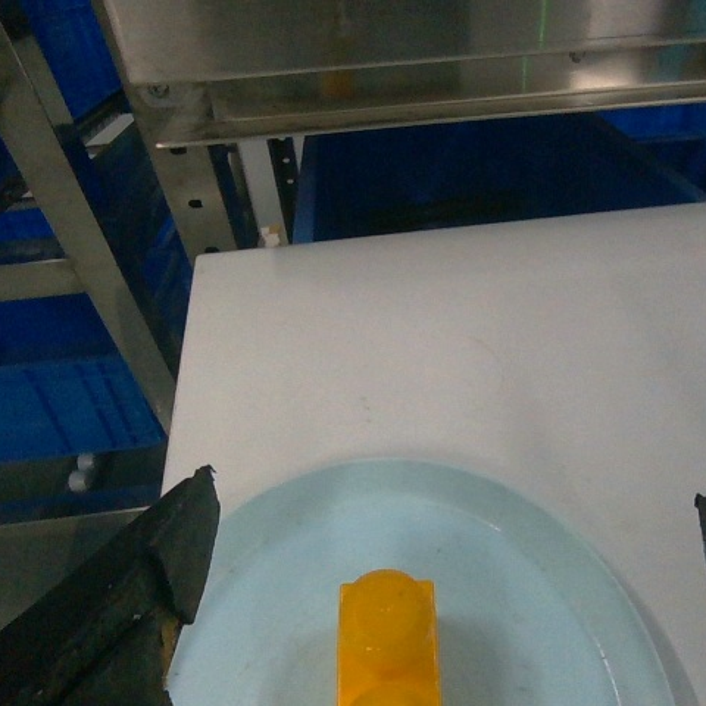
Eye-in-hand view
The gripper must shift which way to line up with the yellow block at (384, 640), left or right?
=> Left.
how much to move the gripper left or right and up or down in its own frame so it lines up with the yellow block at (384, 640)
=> Left by 0.6 in and down by 3.2 in.
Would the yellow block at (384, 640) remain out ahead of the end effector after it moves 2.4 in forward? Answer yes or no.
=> No.
